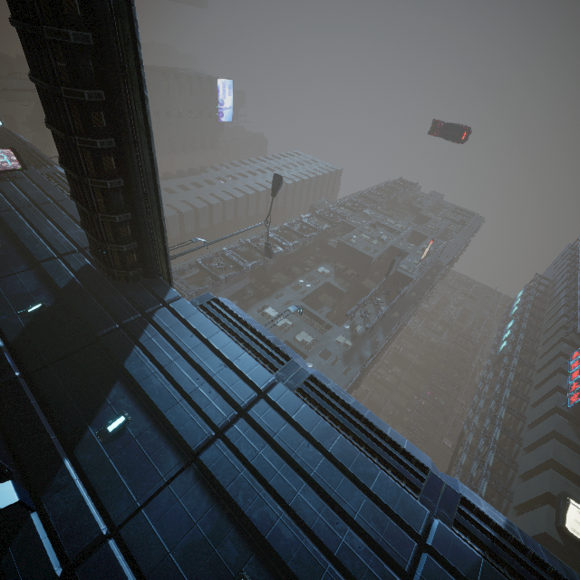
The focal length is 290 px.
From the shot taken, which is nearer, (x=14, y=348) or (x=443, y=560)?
(x=443, y=560)

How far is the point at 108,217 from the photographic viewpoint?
11.1 meters

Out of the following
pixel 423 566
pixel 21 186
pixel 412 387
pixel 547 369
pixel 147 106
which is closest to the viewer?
pixel 423 566

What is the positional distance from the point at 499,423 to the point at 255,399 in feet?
98.9

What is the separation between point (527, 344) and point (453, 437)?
21.2m

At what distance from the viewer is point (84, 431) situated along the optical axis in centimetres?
862

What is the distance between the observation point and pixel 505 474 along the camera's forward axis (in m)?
26.8

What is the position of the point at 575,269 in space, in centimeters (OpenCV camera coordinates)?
(4431, -316, 4494)

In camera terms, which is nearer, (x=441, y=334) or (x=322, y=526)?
(x=322, y=526)

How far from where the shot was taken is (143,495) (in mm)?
7688

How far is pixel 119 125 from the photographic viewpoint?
31.5 ft

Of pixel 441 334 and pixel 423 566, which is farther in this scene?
pixel 441 334

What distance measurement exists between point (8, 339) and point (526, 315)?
183ft

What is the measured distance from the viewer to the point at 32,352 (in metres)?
10.3

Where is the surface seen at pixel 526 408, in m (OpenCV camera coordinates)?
(25.24, 12.60, 30.89)

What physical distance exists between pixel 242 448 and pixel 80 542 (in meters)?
4.11

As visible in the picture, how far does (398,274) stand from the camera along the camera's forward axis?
3903 centimetres

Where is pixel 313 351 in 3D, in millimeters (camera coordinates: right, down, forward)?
(2404, 6364, 30172)

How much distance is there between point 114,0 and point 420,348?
72097 mm

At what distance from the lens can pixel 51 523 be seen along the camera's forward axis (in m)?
6.87

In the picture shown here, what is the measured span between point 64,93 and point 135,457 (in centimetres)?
1081

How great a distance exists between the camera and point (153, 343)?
36.4ft

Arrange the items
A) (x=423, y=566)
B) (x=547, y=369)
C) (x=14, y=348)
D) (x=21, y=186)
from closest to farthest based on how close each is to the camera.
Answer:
(x=423, y=566), (x=14, y=348), (x=21, y=186), (x=547, y=369)
